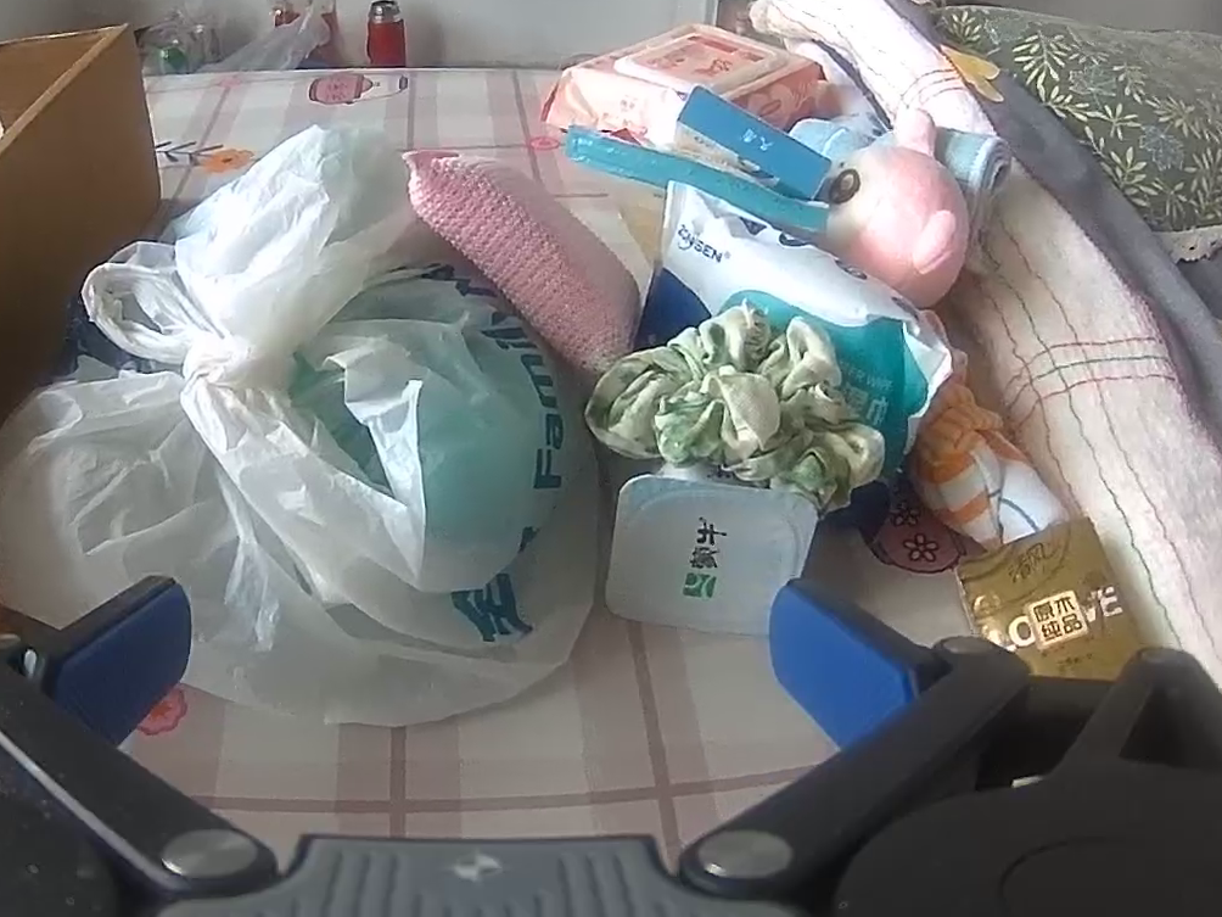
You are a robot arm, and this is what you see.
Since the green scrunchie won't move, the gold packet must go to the left in the image to meet it.
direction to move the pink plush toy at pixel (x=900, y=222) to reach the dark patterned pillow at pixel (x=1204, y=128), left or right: right
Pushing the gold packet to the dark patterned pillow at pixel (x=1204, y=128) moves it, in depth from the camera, farther
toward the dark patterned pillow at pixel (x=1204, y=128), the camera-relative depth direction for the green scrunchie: farther
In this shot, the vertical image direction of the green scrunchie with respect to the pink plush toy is down.
